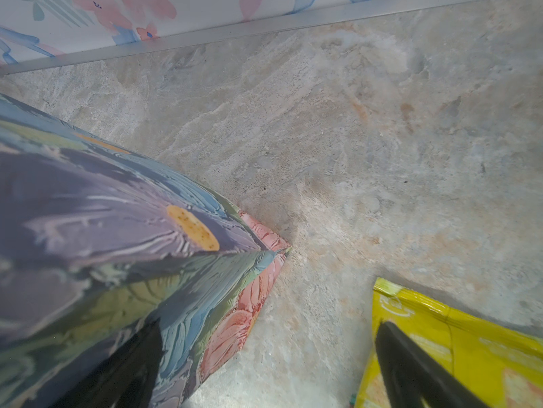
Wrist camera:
Current distance from fingertips to the yellow bag @ (519, 370) (centimetres)?
Distance is 18.5 cm.
